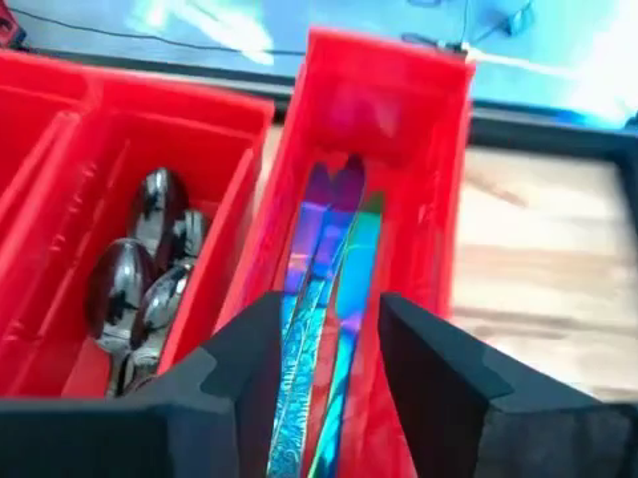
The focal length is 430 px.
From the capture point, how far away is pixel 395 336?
3.69 inches

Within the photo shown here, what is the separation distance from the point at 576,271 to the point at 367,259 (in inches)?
6.10

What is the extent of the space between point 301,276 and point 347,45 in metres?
0.151

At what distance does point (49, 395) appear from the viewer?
234 mm

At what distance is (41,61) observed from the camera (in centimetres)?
23.2

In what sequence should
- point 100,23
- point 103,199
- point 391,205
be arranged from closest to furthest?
point 103,199
point 391,205
point 100,23

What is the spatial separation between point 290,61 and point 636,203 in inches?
64.62

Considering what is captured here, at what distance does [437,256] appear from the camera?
0.700 ft

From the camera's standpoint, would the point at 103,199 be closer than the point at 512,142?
Yes

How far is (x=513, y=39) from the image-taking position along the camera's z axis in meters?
2.005

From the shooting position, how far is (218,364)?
2.63 inches

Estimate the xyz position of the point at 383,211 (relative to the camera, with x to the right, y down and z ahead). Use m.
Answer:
(0.048, -0.021, 0.330)

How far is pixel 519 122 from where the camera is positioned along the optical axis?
36.2 cm

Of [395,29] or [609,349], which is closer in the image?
[609,349]

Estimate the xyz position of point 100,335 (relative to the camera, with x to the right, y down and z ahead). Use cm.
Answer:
(-12.7, 5.6, 24.3)

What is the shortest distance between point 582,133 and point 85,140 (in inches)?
14.56

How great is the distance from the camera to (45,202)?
0.201m

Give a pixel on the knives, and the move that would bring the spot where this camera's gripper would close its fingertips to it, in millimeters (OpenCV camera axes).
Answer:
(322, 284), offset (-2, 13, 186)
